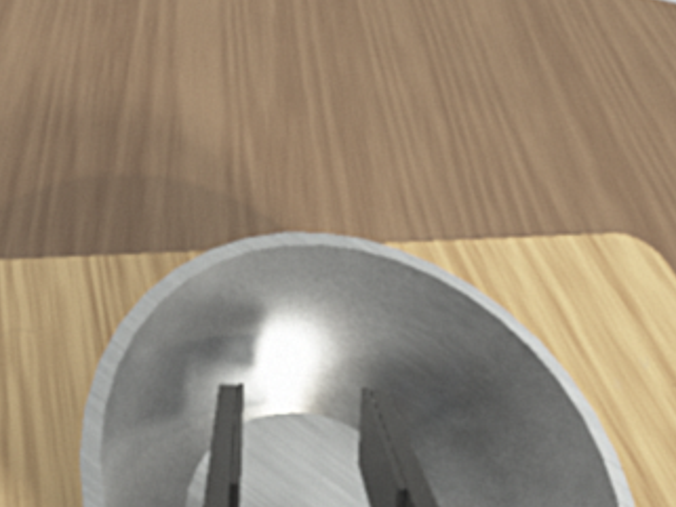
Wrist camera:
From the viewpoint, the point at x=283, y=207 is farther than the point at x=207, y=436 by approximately 6 cm.
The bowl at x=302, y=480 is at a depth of 17 cm.
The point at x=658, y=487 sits 20 cm from the camera.
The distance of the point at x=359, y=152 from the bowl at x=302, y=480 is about 11 cm.
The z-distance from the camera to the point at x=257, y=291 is 16 cm.
